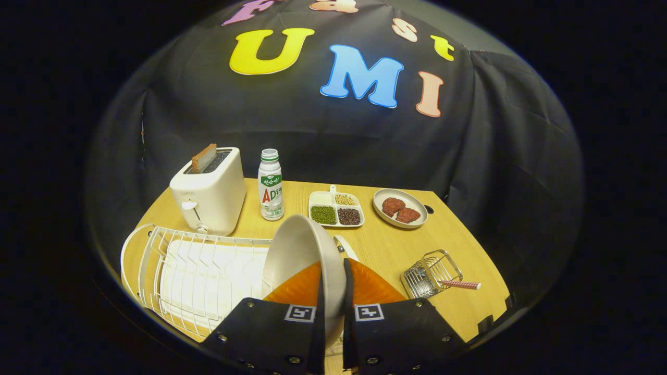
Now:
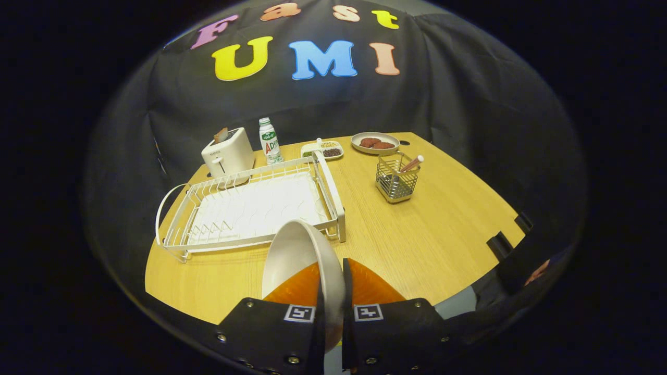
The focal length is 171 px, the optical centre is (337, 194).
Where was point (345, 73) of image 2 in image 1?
[383, 101]
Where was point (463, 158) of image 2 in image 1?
[473, 226]
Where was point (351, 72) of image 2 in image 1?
[390, 102]
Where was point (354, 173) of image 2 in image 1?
[376, 257]
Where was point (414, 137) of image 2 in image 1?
[436, 199]
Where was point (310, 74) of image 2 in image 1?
[344, 92]
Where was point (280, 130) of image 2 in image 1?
[286, 159]
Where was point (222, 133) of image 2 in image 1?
[207, 152]
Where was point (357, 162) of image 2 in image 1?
[379, 238]
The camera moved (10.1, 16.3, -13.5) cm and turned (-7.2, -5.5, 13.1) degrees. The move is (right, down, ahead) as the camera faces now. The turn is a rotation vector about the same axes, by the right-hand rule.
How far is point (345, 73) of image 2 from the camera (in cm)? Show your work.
In image 1: (383, 101)
Lens distortion: too large to triangulate
Depth: about 67.9 cm
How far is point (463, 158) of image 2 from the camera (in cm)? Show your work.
In image 1: (473, 226)
Lens distortion: too large to triangulate
Depth: about 81.5 cm
